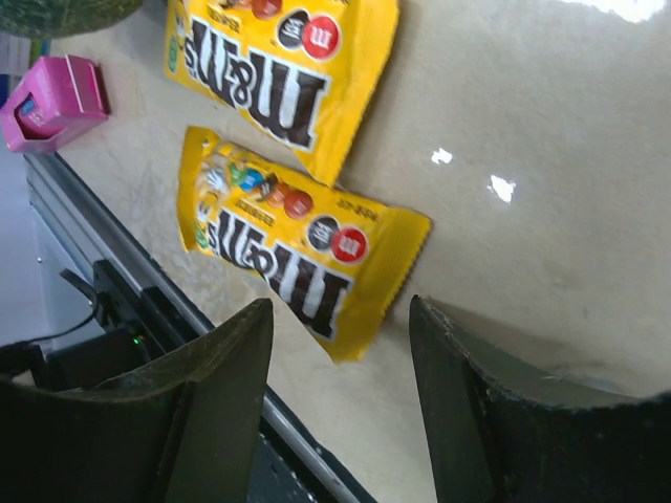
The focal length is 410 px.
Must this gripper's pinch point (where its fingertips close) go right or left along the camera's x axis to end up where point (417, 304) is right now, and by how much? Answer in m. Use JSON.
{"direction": "right", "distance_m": 0.026}

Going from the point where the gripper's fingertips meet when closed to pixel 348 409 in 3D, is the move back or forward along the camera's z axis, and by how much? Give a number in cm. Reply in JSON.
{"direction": "forward", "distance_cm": 4.3}

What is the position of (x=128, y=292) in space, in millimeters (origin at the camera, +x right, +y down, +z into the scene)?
(-171, 28, 326)

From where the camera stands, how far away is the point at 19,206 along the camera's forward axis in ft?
1.510

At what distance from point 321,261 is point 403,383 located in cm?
6.2

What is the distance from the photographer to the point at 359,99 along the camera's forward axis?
0.442ft

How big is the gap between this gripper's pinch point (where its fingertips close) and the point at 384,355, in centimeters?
3.4

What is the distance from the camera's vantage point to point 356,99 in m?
0.135

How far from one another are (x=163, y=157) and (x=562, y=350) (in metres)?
0.237

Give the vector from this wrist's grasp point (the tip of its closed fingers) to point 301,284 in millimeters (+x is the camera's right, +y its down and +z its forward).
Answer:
(-14, -8, 1)

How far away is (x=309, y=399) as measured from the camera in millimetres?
211

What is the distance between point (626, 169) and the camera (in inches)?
3.93

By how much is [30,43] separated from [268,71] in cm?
30.6

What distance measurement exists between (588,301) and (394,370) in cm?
7.9

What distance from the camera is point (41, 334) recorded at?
0.565m

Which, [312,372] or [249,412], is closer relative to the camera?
[249,412]

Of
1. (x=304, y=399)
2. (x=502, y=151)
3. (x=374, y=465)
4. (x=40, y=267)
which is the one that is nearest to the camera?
(x=502, y=151)

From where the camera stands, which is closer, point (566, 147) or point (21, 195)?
point (566, 147)

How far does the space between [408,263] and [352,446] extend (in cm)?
10.4

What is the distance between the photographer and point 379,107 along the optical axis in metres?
0.142

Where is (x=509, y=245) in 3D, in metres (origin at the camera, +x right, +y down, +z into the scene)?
(0.050, -0.004, 0.124)

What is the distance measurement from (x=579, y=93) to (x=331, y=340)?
0.108 meters

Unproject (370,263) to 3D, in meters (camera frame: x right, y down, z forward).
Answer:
(0.009, 0.002, 0.142)

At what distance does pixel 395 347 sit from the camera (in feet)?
0.537

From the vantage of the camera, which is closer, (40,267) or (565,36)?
(565,36)

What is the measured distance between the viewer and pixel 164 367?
8.5 centimetres

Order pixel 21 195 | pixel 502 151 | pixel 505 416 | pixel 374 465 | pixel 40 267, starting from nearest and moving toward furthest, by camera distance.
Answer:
pixel 505 416 < pixel 502 151 < pixel 374 465 < pixel 21 195 < pixel 40 267
